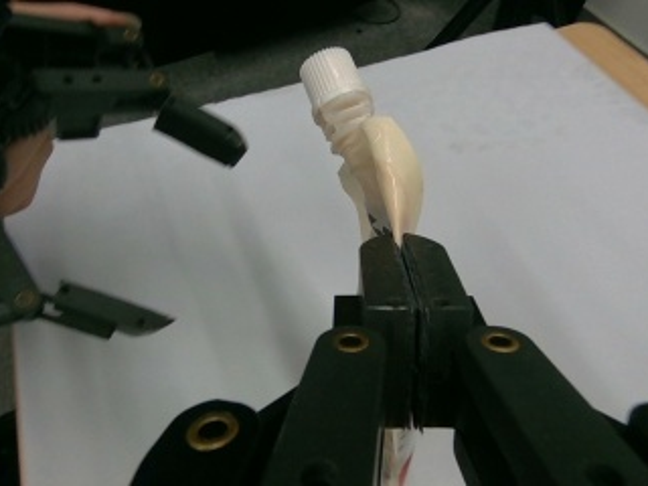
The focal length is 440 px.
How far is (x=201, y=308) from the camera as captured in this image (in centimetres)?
27.3

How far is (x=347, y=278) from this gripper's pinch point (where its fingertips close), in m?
0.170

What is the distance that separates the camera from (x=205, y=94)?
1246mm

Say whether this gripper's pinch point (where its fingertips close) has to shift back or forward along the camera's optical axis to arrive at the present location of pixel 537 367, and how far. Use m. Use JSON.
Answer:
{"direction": "back", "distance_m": 0.049}

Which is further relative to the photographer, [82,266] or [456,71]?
[456,71]

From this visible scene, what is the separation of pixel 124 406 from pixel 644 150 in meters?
0.410

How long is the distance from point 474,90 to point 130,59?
0.287 meters

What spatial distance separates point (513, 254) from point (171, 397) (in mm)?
227

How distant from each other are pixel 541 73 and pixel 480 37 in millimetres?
73

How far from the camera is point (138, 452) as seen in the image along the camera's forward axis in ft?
0.754

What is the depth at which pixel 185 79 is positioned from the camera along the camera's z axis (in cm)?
127.9

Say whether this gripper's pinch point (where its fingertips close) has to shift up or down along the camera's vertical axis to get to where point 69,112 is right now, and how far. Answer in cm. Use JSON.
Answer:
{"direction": "up", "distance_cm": 5.9}

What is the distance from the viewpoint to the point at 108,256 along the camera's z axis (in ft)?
0.970

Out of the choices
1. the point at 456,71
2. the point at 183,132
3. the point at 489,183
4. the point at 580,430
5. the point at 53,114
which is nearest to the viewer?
the point at 580,430

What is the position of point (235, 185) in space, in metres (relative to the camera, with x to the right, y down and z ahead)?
(-0.063, -0.042, 0.326)

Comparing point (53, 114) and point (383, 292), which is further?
point (53, 114)

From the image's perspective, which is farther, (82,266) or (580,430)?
(82,266)

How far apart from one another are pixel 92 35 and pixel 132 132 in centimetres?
17.8

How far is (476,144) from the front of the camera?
34.2 centimetres

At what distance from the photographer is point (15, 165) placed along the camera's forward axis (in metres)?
0.190

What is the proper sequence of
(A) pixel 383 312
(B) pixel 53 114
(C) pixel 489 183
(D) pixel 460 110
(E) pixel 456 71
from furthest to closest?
(E) pixel 456 71
(D) pixel 460 110
(C) pixel 489 183
(B) pixel 53 114
(A) pixel 383 312

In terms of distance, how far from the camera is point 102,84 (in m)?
0.188

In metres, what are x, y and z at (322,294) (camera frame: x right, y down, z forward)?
(0.000, 0.032, 0.275)

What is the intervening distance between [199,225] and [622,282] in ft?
0.931

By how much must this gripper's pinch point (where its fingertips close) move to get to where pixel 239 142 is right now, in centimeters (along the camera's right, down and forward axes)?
(-5.8, -5.5, 10.6)

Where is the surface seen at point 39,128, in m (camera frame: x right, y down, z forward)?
(-0.111, -0.045, 0.181)

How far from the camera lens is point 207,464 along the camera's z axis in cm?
5.3
